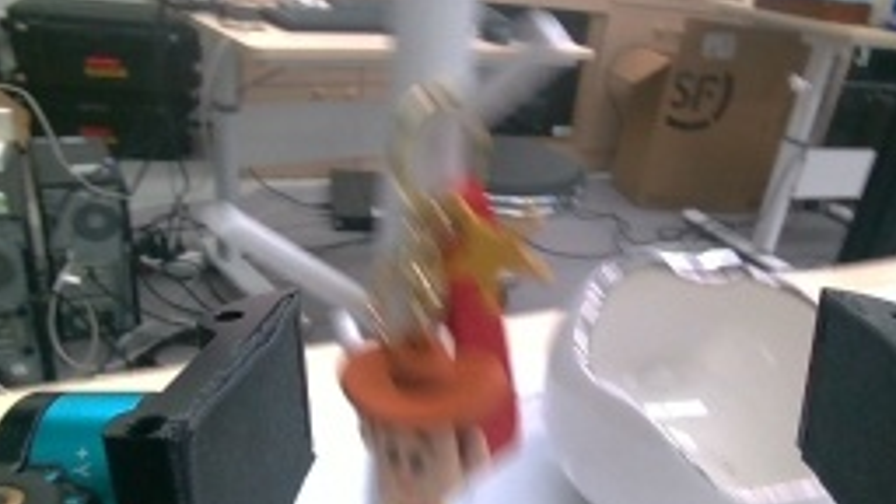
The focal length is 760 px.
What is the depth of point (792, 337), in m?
0.344
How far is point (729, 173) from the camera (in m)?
2.801
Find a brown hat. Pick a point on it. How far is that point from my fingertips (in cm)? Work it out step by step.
Where the fingertips would meet: pixel (555, 382), depth ≈ 11.4 cm
Brown hat: pixel (411, 386), depth ≈ 18.6 cm
Forward = object depth − fingertip depth = 18.6 − 11.4 = 7.2 cm
Right of the fingertips ≈ -2.9 cm
Down from the fingertips ≈ 0.6 cm
Distance = √(forward² + right² + down²) = √(7.2² + (-2.9)² + 0.6²) = 7.8 cm
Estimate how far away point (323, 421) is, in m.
0.387
